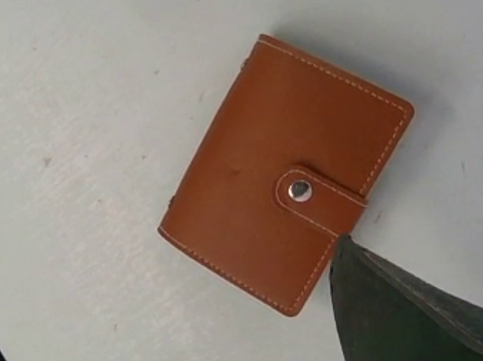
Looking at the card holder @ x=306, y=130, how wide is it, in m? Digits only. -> 0.077
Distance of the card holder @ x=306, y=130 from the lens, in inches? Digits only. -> 10.4
